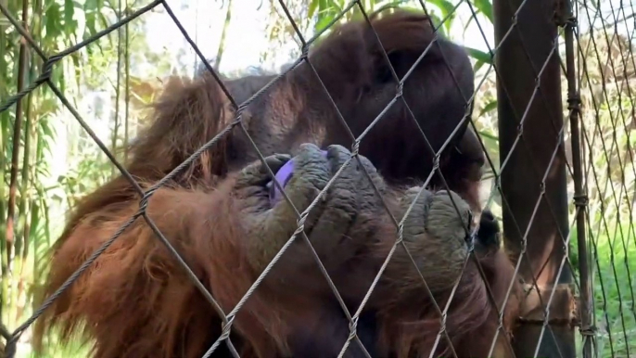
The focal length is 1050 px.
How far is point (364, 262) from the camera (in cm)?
107.6
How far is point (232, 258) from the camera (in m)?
1.063
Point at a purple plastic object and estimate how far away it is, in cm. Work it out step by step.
Position in the image: (284, 179)
Endpoints: (270, 200), (321, 150)
Size in the image = √((321 - 270)² + (200 - 150)²) = 71 px
Actual size ≈ 7.0 cm
Depth = focal length × actual size / size in the image = 1050 × 7.0 / 71 = 103.5 cm
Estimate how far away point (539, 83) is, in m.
1.293
